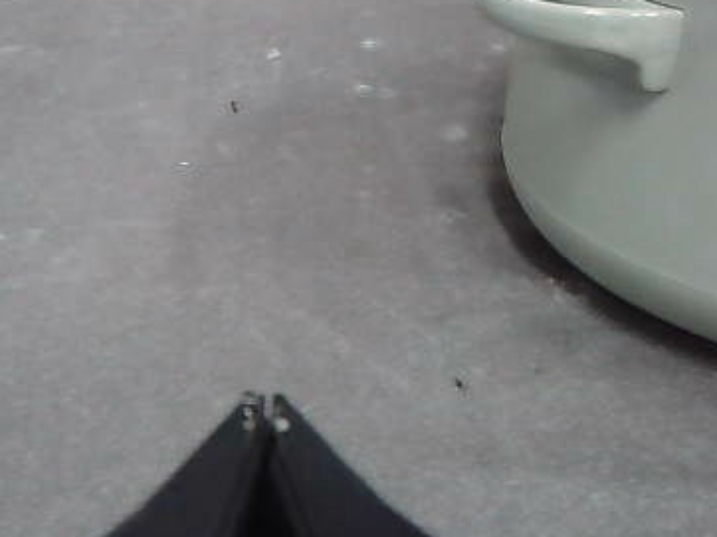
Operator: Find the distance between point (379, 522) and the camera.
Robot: about 9.3 cm
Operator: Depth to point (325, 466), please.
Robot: about 10.6 cm
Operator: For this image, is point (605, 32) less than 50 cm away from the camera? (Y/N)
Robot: Y
